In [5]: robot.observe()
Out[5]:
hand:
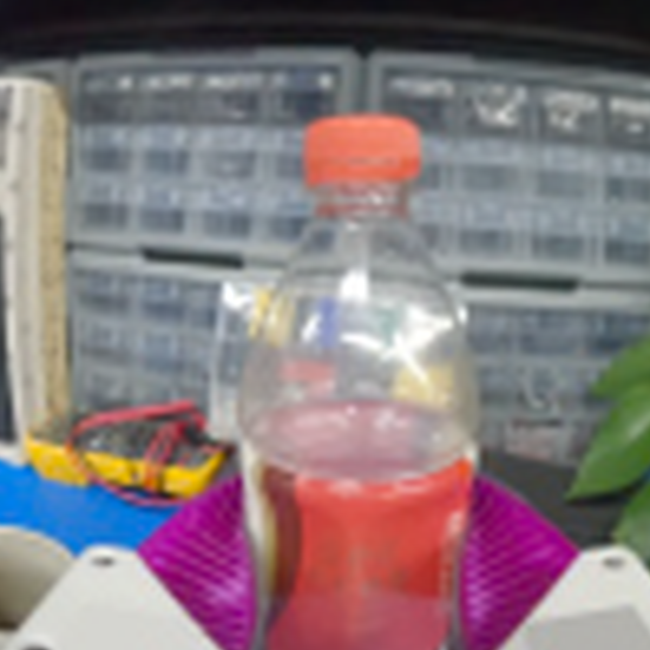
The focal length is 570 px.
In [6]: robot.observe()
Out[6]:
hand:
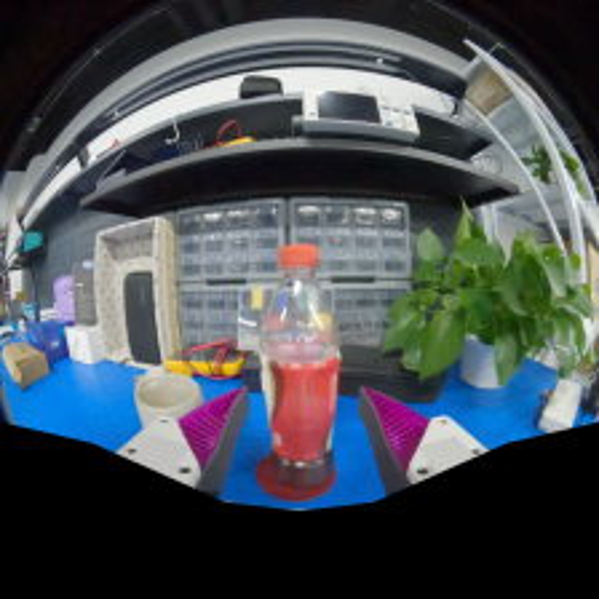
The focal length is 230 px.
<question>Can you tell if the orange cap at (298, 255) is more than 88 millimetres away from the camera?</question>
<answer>Yes</answer>
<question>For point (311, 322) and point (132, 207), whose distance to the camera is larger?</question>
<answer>Point (132, 207)</answer>
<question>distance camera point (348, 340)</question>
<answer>538 millimetres</answer>
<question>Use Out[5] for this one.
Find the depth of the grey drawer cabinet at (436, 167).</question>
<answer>455 millimetres</answer>
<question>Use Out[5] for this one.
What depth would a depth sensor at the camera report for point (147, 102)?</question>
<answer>476 millimetres</answer>
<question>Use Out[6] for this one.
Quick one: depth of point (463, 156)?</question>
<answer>583 millimetres</answer>
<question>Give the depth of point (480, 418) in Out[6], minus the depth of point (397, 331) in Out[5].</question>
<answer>150 millimetres</answer>
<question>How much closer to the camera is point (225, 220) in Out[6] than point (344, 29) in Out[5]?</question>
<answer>79 millimetres</answer>
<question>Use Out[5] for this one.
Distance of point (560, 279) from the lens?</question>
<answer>467 millimetres</answer>
